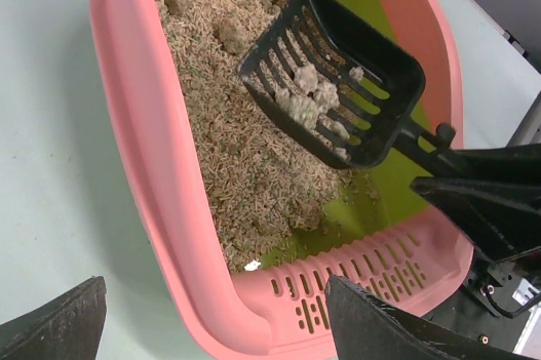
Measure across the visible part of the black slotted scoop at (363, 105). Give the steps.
Physical span ≈ 13.7 cm
Opposite edges: (264, 32), (428, 154)
Span in pixels = √((428 - 264)² + (154 - 32)²) = 204 px
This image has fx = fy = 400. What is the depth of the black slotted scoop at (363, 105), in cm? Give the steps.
Distance from the camera = focal length × physical span / span in pixels = 400 × 13.7 / 204 = 26.9 cm
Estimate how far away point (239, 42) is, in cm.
37.3
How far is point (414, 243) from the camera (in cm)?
33.3
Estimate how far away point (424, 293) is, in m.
0.32
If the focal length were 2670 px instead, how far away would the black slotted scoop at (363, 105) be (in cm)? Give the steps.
Distance from the camera = focal length × physical span / span in pixels = 2670 × 13.7 / 204 = 179.3 cm
